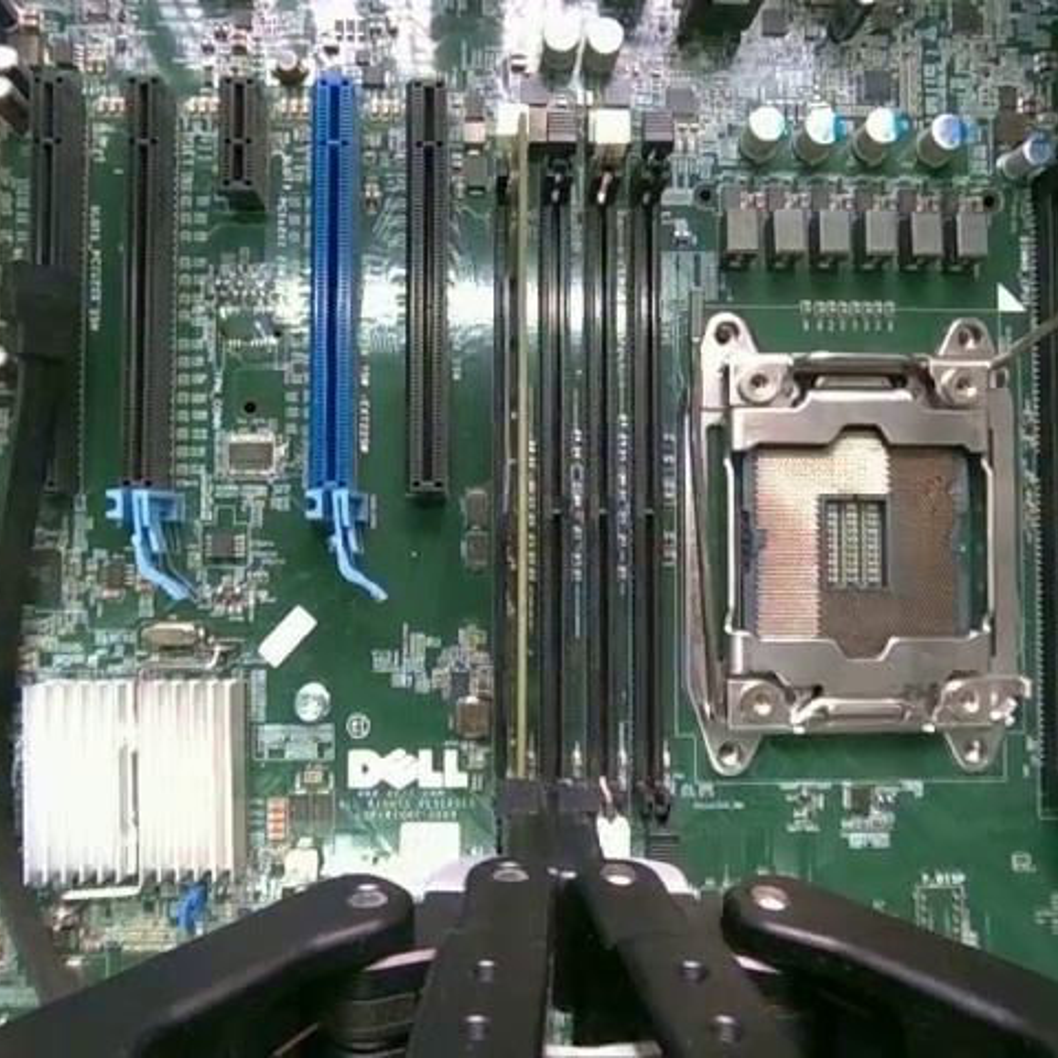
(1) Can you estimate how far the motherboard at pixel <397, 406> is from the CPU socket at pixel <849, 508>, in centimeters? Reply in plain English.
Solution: The actual distance between the CPU socket at pixel <849, 508> and the motherboard at pixel <397, 406> is close to 10.4 cm.
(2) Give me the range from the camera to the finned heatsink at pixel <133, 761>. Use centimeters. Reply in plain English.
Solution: The distance from the camera to the finned heatsink at pixel <133, 761> is 18.3 cm.
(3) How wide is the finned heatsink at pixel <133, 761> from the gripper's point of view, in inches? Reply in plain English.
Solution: The finned heatsink at pixel <133, 761> is roughly 1.8 in across.
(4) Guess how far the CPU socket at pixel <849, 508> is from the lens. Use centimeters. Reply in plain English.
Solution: Measured from the camera, the CPU socket at pixel <849, 508> is 19.4 cm away.
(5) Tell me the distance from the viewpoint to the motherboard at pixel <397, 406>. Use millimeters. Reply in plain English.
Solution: Relative to the camera, the motherboard at pixel <397, 406> sits at a depth of 194 mm.
